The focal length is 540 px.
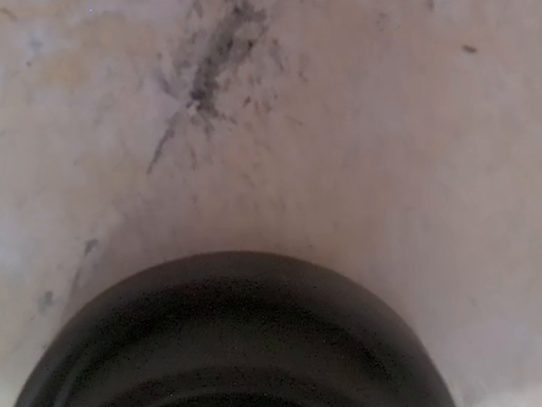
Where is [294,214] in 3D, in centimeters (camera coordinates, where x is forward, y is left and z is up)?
(10.8, -0.4, -0.2)

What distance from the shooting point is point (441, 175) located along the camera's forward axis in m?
0.108

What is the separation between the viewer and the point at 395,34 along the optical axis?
104mm

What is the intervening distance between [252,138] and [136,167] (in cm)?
2.3

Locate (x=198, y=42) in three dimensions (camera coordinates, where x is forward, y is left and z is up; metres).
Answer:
(0.102, 0.014, 0.027)

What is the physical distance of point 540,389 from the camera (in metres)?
0.116

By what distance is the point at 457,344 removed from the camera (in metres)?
0.114

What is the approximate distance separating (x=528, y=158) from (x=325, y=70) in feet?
0.138

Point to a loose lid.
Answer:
(231, 317)

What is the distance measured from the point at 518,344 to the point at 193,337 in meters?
0.069

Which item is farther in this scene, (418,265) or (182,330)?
(418,265)

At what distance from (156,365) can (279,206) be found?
0.126 feet

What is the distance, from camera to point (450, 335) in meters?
0.113

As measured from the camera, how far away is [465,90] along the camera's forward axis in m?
0.106

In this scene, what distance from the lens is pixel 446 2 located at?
0.339ft

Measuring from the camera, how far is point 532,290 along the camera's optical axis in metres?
0.113
